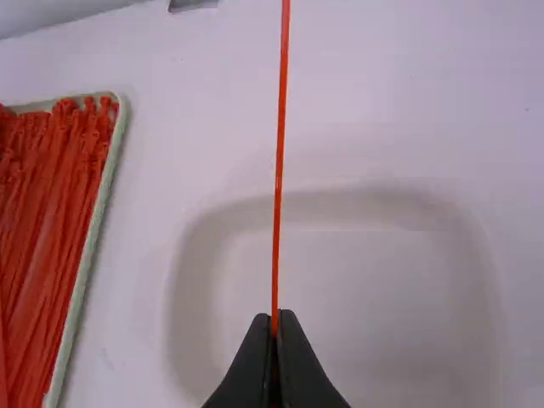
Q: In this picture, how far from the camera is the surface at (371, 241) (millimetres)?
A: about 227 mm
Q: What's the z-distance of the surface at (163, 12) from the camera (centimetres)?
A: about 39.2 cm
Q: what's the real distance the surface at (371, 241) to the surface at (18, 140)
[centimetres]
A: about 40.7 cm
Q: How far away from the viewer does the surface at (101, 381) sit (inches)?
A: about 10.4 in
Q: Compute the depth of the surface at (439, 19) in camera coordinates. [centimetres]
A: about 26.9 cm
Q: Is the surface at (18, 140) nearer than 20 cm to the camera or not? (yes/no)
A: no
